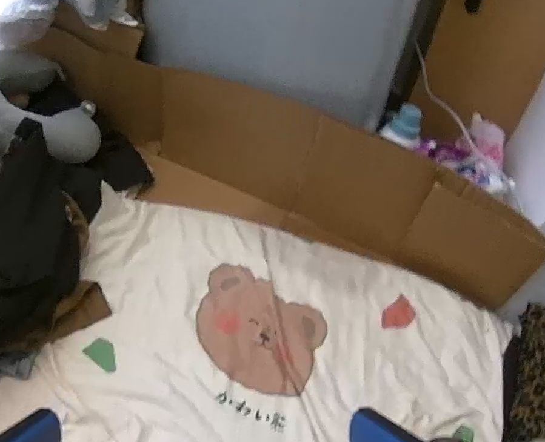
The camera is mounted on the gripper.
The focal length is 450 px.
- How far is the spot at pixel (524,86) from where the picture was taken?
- 0.767 m.
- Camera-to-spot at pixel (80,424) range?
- 0.465 m.
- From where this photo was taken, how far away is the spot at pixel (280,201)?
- 0.833 m.
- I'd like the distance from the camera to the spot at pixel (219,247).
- 0.707 m.
